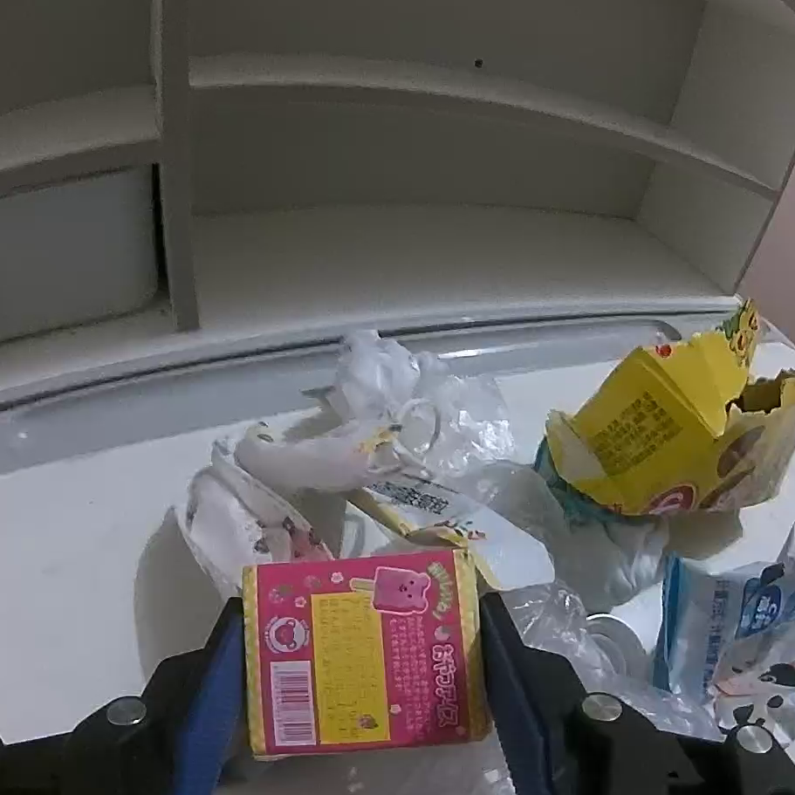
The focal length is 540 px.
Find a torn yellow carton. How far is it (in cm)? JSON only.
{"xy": [678, 430], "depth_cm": 12.7}
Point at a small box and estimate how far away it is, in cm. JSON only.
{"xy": [363, 654], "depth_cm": 10.5}
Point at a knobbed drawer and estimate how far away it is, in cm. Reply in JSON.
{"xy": [38, 260], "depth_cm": 20.3}
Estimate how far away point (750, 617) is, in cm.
11.2
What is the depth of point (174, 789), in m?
0.07
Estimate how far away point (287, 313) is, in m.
0.27
